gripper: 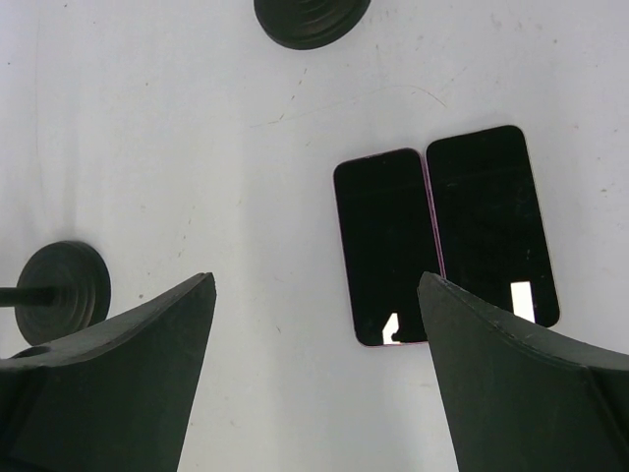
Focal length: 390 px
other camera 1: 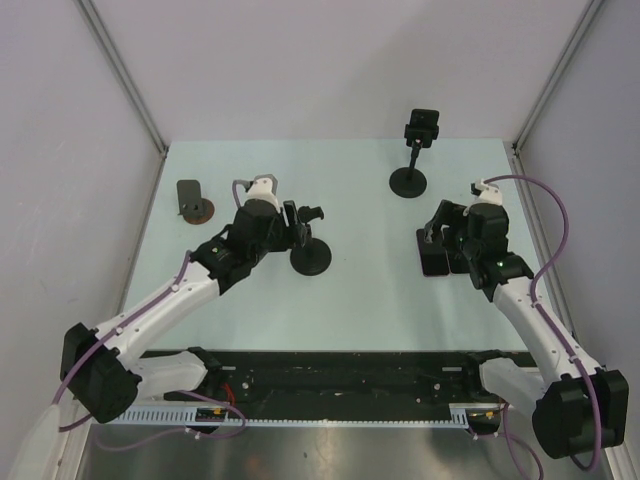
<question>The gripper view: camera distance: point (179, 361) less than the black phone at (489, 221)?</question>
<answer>yes</answer>
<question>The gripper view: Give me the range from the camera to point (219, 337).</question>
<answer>Looks like 33.2 centimetres.</answer>
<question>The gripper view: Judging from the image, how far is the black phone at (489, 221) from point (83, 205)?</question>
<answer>Approximately 39.0 centimetres.</answer>
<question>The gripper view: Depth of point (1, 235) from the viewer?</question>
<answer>The camera is 43.0 centimetres from point (1, 235).</answer>
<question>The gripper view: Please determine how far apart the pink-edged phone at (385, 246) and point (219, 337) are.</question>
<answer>Estimated: 16.3 centimetres.</answer>
